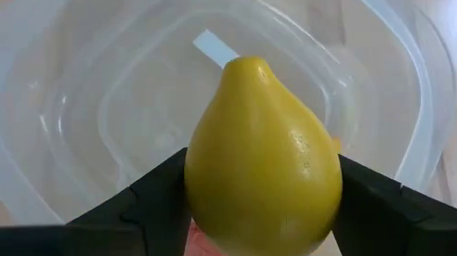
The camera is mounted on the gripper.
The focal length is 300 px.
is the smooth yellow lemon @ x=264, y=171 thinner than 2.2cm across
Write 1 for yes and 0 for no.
0

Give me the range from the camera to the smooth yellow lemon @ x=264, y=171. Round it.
Roughly 7cm

